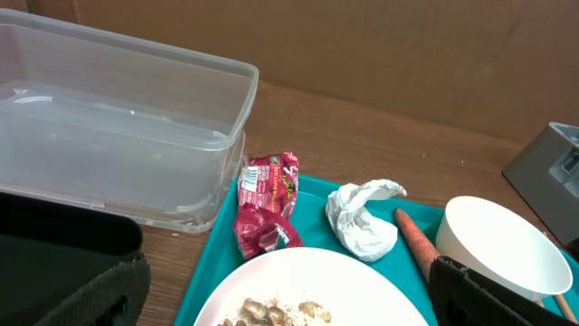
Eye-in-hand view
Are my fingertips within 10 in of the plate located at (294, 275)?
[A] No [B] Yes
B
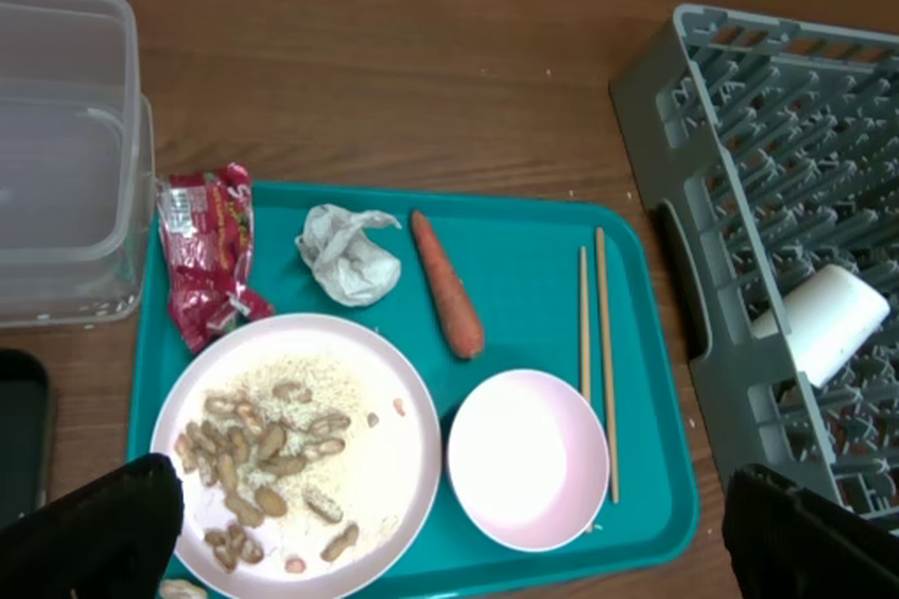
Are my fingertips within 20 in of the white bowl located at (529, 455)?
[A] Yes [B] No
A
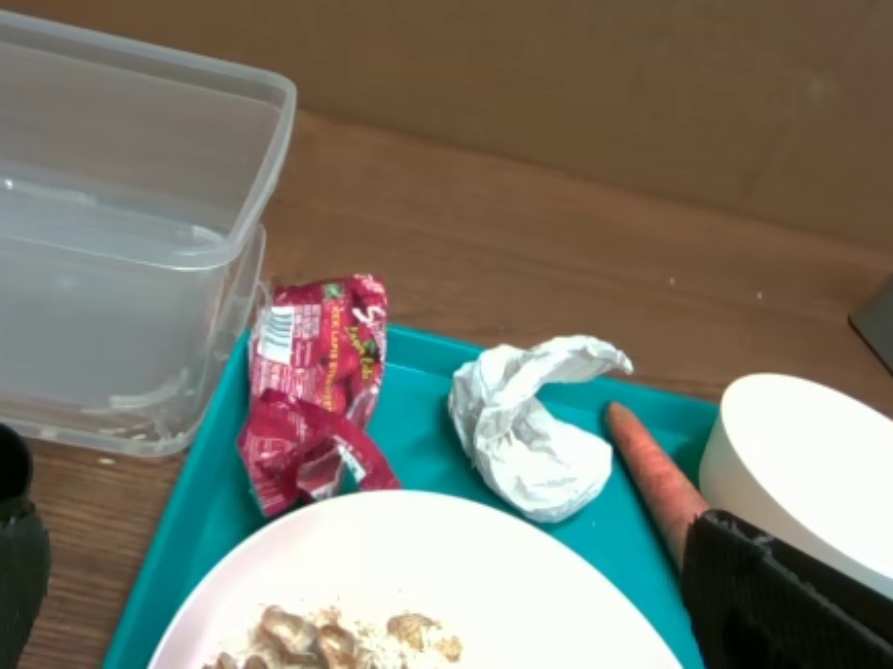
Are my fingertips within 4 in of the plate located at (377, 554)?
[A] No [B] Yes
A
